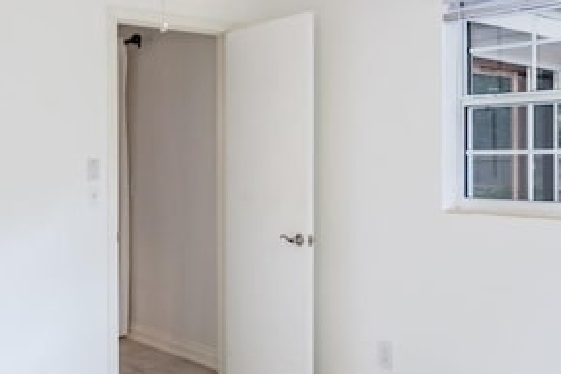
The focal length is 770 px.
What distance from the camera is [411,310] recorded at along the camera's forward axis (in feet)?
12.3

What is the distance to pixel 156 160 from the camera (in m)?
5.52

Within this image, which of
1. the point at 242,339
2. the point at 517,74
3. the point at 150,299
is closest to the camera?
the point at 517,74

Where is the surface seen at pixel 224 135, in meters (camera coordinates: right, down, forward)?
(-0.34, -0.31, 4.56)

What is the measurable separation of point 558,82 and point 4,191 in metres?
2.58

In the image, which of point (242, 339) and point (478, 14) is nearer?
point (478, 14)

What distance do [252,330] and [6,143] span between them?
172 centimetres

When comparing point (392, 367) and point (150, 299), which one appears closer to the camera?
point (392, 367)

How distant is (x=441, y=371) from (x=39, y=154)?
7.23 ft

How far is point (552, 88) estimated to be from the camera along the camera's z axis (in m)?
3.37

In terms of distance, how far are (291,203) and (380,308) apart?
70cm

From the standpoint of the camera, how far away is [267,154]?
4.20 meters

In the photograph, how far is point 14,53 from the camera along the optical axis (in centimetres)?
370

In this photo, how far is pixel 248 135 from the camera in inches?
171

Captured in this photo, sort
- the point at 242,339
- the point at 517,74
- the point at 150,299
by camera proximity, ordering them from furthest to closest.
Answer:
the point at 150,299
the point at 242,339
the point at 517,74

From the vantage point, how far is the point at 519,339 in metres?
3.34

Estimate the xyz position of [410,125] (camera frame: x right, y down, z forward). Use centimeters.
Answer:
(61, -29, 372)

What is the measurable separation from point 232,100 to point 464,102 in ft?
4.51

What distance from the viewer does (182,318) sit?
529 cm

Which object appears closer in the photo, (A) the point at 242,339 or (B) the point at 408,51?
(B) the point at 408,51

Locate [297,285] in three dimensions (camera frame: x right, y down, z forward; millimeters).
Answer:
(80, 514, 4051)

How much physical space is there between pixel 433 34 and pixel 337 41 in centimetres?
59

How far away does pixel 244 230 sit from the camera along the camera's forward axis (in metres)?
4.40
